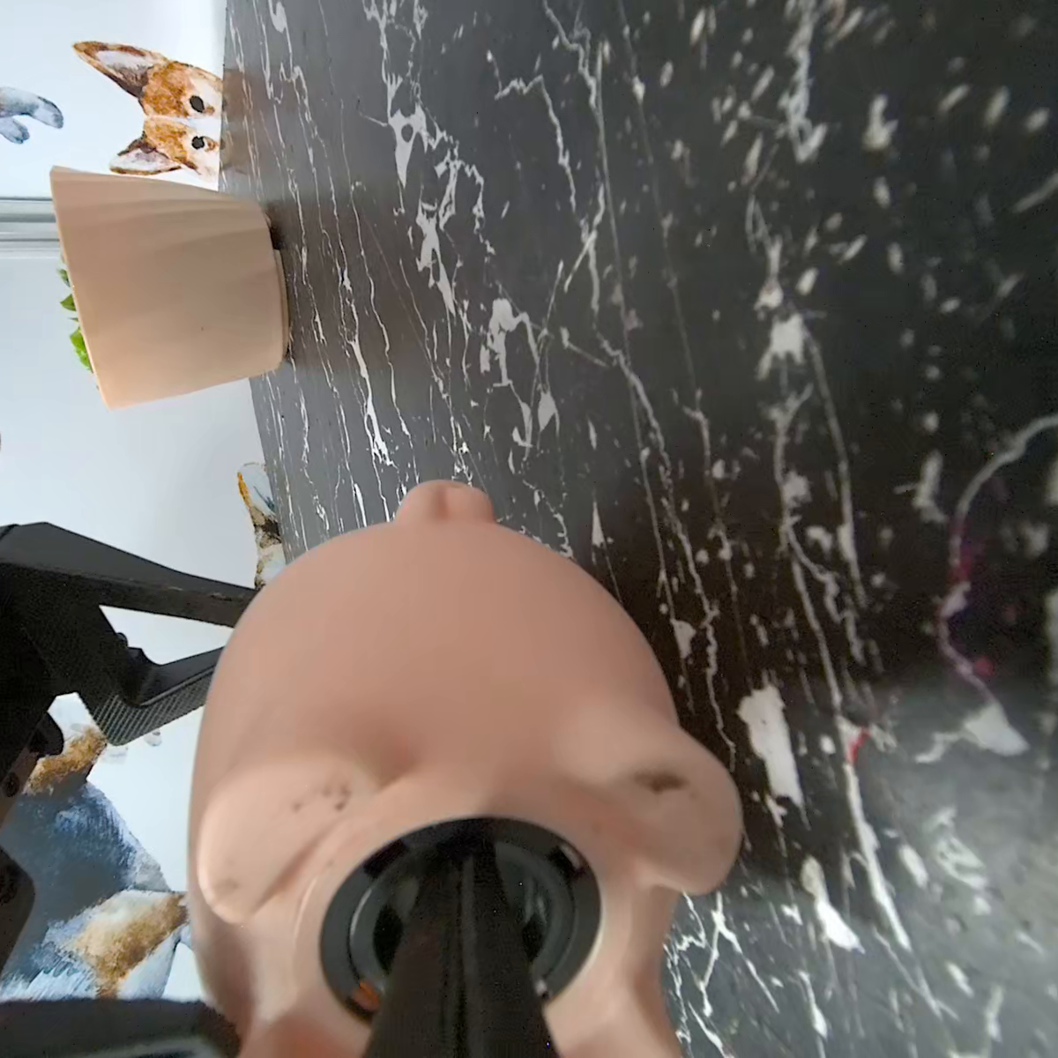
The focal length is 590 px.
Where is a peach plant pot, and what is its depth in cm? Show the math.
Location: (170, 285)
Edges: (73, 291), (273, 247)
Size in pixels = √((273 − 73)² + (291 − 247)²) = 205 px
True size ≈ 11.9 cm
Depth = focal length × true size ÷ size in pixels = 590 × 11.9 ÷ 205 = 34.2 cm
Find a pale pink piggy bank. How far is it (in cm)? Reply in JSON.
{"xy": [433, 659], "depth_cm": 8.3}
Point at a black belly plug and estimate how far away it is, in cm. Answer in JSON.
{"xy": [343, 918], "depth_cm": 8.2}
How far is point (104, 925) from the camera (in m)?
0.607
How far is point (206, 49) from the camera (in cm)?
48.1
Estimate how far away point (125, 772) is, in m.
0.621
